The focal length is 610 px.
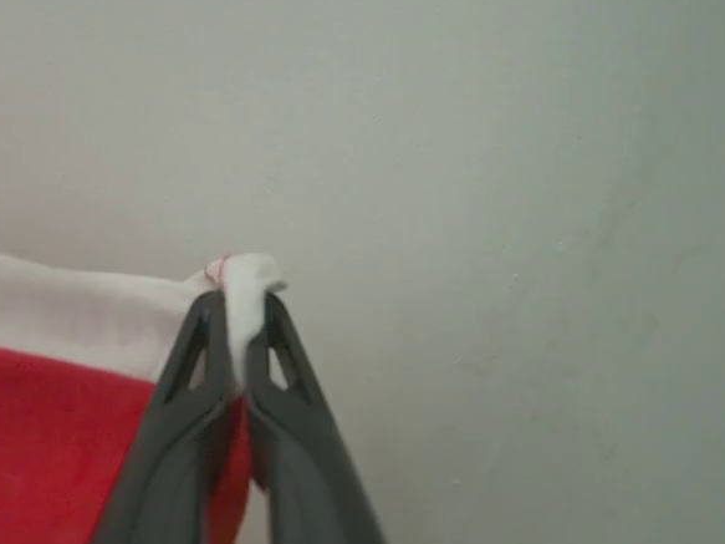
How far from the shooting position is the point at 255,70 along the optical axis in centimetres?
22.0

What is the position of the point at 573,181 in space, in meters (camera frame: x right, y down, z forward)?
(0.081, -0.036, 0.258)

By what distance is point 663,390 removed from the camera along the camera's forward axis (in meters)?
0.290

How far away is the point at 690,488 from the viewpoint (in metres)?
0.312

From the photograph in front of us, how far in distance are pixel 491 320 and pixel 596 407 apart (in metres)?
0.064

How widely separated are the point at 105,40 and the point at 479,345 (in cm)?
18.9

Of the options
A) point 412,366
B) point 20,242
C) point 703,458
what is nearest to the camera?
point 20,242

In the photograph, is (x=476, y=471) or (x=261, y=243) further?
(x=476, y=471)

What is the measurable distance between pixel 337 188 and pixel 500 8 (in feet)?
0.290

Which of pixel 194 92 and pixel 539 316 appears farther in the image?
pixel 539 316

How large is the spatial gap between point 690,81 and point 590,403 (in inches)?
5.30

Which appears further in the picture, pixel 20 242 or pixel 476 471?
pixel 476 471

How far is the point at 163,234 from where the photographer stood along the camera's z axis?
227 millimetres

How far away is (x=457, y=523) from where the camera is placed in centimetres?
29.7

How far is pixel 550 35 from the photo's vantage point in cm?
23.8

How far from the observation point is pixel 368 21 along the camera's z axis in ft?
0.737

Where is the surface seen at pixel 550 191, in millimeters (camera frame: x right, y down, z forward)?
(72, -32, 257)

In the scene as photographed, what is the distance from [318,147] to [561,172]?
96mm

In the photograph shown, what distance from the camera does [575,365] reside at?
0.277 metres

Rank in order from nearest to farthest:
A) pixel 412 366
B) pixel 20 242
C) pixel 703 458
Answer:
pixel 20 242 < pixel 412 366 < pixel 703 458

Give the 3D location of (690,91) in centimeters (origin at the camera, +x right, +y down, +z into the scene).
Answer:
(12.2, -6.9, 25.3)

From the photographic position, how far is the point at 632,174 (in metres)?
0.261

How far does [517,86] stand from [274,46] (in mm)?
93
